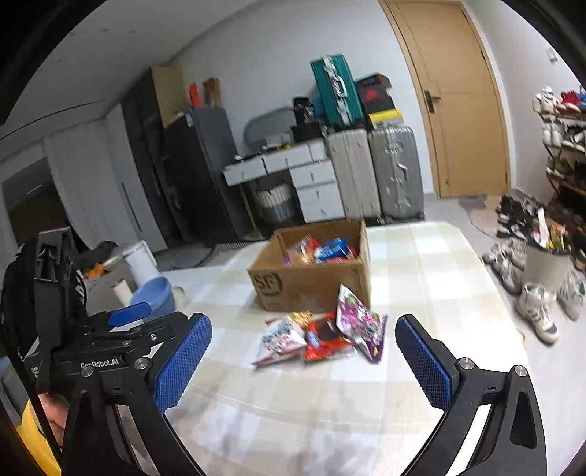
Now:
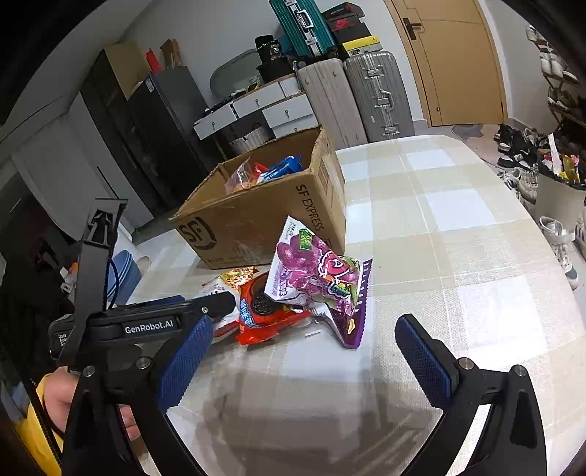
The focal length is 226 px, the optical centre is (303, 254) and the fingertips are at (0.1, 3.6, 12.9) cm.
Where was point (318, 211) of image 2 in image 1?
[361, 283]
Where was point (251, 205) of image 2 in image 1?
[317, 273]
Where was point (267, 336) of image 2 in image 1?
[324, 355]
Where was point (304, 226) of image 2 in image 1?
[349, 290]
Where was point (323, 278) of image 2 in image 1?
[363, 322]
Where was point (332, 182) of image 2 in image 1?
[367, 262]
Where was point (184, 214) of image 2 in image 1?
[263, 269]
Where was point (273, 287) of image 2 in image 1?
[340, 323]
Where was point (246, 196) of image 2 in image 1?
[317, 267]
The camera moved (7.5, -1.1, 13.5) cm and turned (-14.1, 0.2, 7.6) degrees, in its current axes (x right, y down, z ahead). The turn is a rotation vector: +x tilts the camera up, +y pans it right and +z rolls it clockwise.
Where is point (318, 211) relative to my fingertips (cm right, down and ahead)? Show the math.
In image 1: (361, 283)
Lens distortion: small
Corrected for the turn = (361, 283) rotated by (14.1, -0.2, -7.6) degrees = (360, 219)
Parallax in x = 360 - 318 = 42 px
Pixels from centre = 360 - 303 = 57 px
Depth = (focal length · move right - pixels from centre · move ahead) / parallax = (226 · 7.5 - 57 · 13.5) / 42 = (1695 - 769.5) / 42 = 925.5 / 42 = 22.0 cm
Right of the camera = (x - centre x) · depth / focal length = (318 - 303) · 22.0 / 226 = 1.5 cm
Down from the camera = (y - centre y) · depth / focal length = (211 - 254) · 22.0 / 226 = -4.2 cm
From the fingertips = (right, down, depth) - fingertips = (1.5, -4.2, 22.0) - (0.1, 3.6, 12.9) = (1.4, -7.8, 9.1) cm
Between the fingers? no
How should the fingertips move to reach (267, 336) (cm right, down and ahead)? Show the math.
In image 1: (324, 355)
Lens distortion: too large to triangulate
Depth by eye ≈ 18.9 cm
Right of the camera ≈ -3.2 cm
Down from the camera ≈ 7.3 cm
From the fingertips = (right, down, depth) - fingertips = (-3.2, 7.3, 18.9) - (0.1, 3.6, 12.9) = (-3.3, 3.7, 6.0) cm
Between the fingers? no
